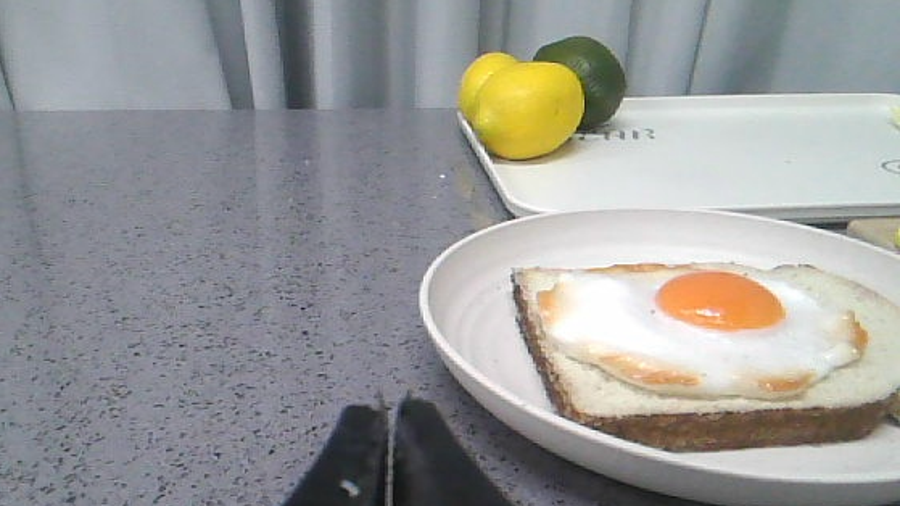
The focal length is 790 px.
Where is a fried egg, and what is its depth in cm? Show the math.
Position in the image: (691, 331)
Edge pixels: (547, 326), (866, 335)
Apparent size = √((866 − 547)² + (335 − 326)²) = 319 px
True size ≈ 10.6 cm
Distance = focal length × true size ÷ apparent size = 790 × 10.6 ÷ 319 = 26.3 cm
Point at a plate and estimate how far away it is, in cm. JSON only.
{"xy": [469, 318], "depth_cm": 31.1}
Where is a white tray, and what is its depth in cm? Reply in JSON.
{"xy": [791, 157], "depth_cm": 54.5}
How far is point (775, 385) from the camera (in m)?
0.240
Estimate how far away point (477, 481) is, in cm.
9.3
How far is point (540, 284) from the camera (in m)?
0.309
